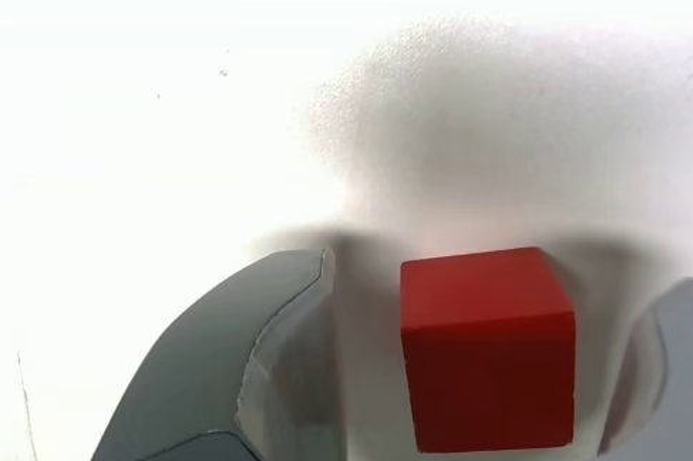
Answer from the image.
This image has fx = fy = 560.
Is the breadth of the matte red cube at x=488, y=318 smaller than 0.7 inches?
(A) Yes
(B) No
B
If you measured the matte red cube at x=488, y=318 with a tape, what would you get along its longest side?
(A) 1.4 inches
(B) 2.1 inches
B
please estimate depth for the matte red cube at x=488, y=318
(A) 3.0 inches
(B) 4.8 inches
B
